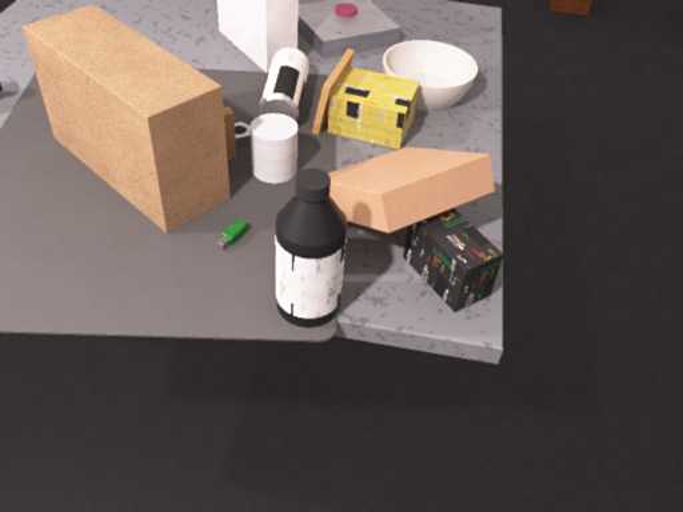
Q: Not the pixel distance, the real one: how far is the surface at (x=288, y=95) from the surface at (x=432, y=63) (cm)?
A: ~27 centimetres.
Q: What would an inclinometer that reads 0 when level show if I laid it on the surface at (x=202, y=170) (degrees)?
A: ~90 degrees.
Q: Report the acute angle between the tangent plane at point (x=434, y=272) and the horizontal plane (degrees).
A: ~90 degrees.
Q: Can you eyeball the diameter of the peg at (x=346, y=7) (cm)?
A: ~4 centimetres.
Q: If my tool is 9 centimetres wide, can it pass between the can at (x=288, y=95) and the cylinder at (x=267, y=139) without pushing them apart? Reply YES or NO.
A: NO.
